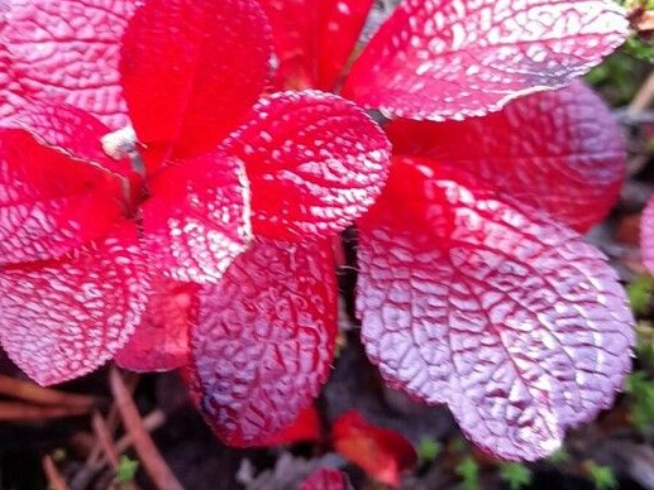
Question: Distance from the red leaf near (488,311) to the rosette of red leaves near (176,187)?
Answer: Close to 3.9 cm.

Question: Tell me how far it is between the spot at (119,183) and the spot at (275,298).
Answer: Best guess: 2.3 cm.

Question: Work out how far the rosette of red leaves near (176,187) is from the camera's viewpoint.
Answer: Estimated at 17.1 cm.

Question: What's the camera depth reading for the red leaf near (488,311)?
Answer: The red leaf near (488,311) sits about 17.4 cm away.

